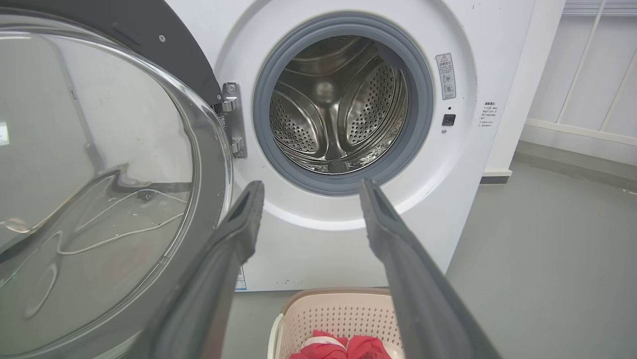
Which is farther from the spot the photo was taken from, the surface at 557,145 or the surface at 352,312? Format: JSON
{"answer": "surface at 557,145"}
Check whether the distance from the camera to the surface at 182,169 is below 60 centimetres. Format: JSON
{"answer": true}
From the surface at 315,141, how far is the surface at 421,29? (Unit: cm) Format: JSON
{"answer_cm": 53.0}
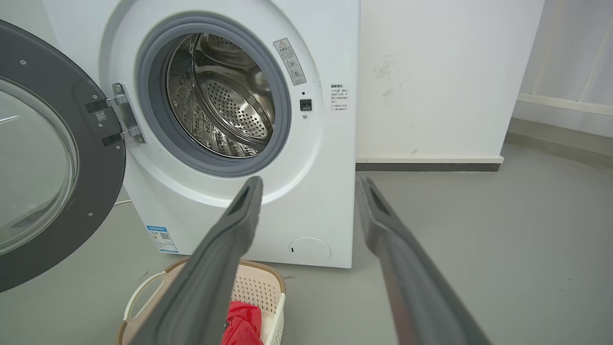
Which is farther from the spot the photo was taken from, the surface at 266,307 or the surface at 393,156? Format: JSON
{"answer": "surface at 393,156"}
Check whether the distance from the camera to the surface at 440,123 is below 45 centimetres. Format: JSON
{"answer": false}
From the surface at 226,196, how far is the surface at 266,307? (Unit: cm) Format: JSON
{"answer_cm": 29.6}
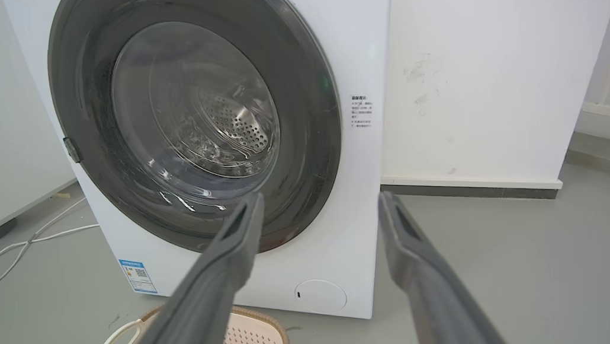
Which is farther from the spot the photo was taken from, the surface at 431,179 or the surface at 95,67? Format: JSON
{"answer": "surface at 431,179"}
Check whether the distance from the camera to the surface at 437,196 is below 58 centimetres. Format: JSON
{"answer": false}
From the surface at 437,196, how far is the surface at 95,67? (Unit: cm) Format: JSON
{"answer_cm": 109.2}
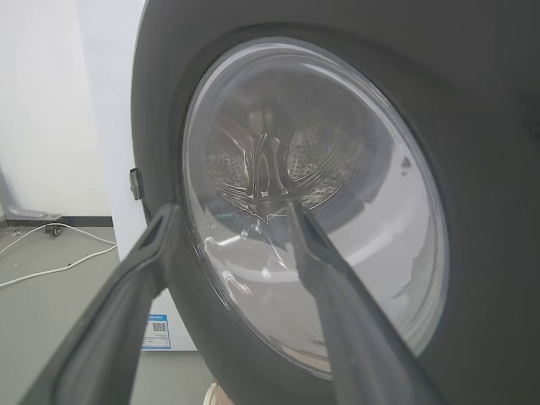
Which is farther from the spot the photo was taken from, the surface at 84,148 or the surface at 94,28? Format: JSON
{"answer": "surface at 84,148"}
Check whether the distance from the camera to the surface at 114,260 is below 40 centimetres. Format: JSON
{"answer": false}
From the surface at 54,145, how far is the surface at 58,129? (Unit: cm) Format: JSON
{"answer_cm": 6.6}
